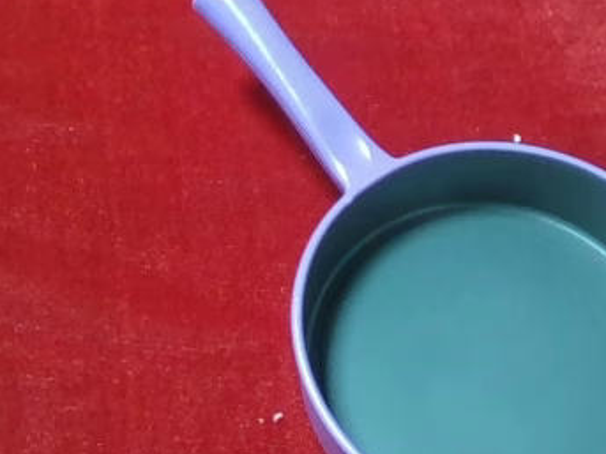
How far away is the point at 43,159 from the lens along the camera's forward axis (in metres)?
0.43

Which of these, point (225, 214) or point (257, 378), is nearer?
point (257, 378)

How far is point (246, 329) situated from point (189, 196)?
62 millimetres

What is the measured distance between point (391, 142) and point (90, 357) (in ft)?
0.49

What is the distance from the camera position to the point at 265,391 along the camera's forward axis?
15.02 inches

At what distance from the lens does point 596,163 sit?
0.44 m

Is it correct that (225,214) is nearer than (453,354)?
No

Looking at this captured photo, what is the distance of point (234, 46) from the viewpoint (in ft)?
1.32

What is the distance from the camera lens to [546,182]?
402 millimetres

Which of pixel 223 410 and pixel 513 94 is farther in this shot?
pixel 513 94

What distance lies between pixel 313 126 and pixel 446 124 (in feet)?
0.25

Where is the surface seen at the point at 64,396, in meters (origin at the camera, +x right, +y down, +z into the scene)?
(-0.084, 0.060, 0.378)

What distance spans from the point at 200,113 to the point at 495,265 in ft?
0.45

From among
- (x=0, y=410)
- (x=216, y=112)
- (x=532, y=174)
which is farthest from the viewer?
(x=216, y=112)

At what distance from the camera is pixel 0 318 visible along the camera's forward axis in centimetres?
39.3

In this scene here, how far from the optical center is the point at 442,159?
0.39 meters

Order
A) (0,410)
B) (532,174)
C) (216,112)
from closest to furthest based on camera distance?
(0,410)
(532,174)
(216,112)

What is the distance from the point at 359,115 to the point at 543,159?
85mm

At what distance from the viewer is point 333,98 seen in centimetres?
39.4

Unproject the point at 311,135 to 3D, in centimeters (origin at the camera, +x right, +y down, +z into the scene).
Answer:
(0.3, -3.4, 39.1)

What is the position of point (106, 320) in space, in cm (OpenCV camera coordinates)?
(-7.2, 3.4, 39.4)

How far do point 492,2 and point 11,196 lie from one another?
0.23m

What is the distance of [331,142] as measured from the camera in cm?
38.9
